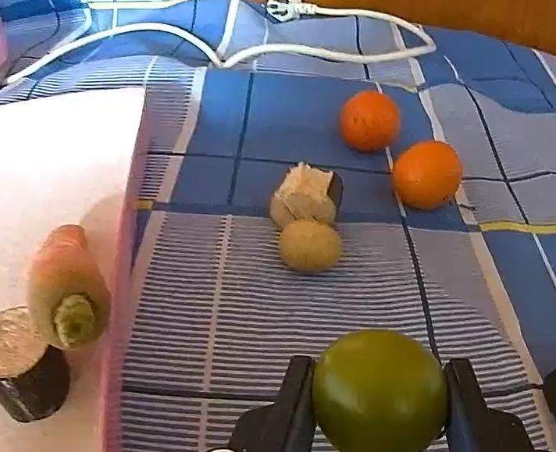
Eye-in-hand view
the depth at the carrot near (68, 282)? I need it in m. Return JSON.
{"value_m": 0.137}
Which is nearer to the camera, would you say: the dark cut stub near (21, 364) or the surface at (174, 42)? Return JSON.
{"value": "dark cut stub near (21, 364)"}
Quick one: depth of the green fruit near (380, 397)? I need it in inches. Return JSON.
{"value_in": 3.8}
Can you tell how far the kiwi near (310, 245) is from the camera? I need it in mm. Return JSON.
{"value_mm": 213}
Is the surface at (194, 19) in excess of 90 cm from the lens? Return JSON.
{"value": false}
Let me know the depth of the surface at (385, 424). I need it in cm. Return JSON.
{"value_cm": 9.6}
